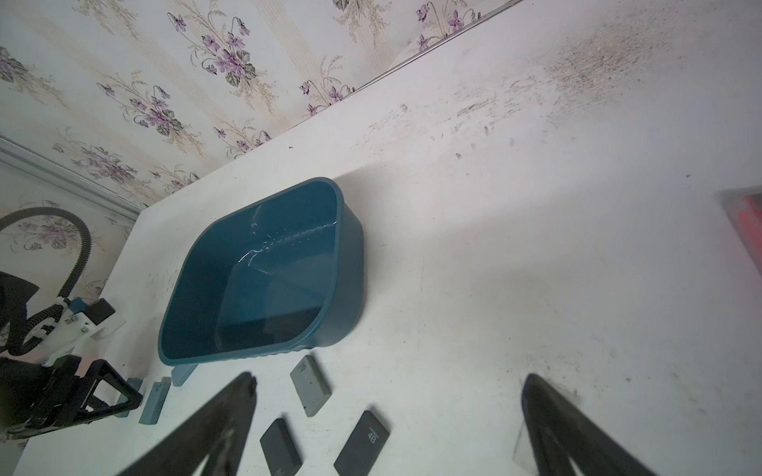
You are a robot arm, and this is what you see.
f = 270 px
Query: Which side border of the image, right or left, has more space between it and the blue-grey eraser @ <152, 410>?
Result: Right.
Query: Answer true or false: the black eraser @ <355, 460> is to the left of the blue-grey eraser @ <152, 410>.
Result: False.
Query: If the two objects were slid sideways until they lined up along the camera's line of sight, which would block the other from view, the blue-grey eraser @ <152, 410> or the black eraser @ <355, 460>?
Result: The black eraser.
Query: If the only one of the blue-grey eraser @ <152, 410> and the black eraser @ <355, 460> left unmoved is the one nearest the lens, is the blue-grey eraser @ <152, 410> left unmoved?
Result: No.
